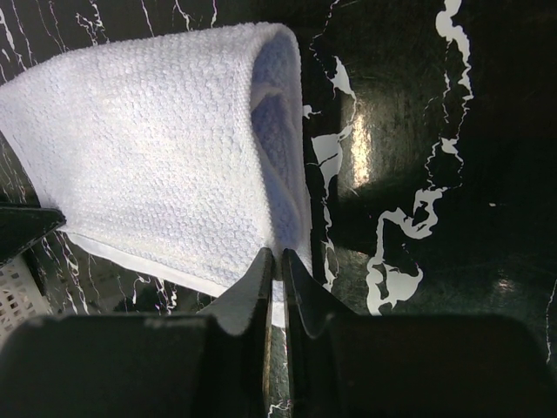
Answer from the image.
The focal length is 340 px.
The image puts the spot at pixel (431, 266) at a depth of 132 mm.
The spot at pixel (263, 49) sits 120 mm from the camera.
By my estimate, the spot at pixel (66, 171) is 237 mm from the camera.
The spot at pixel (94, 246) appears at a camera distance of 266 mm.
Of the spot at pixel (315, 219) and the spot at pixel (433, 65), the shallower in depth is the spot at pixel (433, 65).
